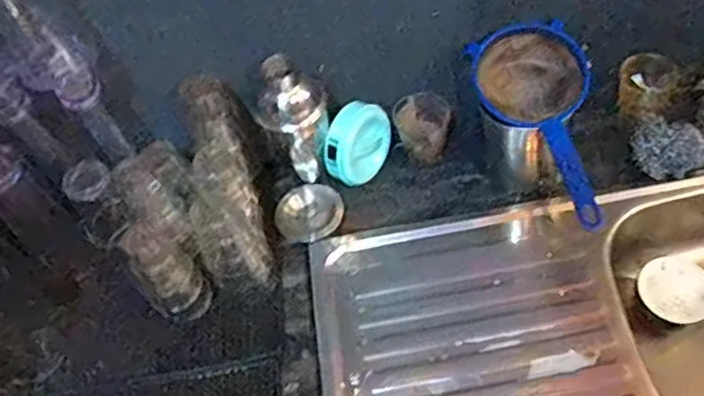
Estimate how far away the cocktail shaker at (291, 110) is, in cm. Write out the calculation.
Endpoints: (274, 54), (316, 182)
True size ≈ 16.7 cm
Size in pixels = sqrt((316 - 274)^2 + (182 - 54)^2) = 135 px
Focal length ≈ 650 px
Depth = focal length * true size / size in pixels = 650 * 16.7 / 135 = 80.4 cm
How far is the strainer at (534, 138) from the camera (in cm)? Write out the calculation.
Endpoints: (539, 22), (587, 231)
True size ≈ 24.9 cm
Size in pixels = sqrt((587 - 539)^2 + (231 - 22)^2) = 214 px
Depth = focal length * true size / size in pixels = 650 * 24.9 / 214 = 75.6 cm
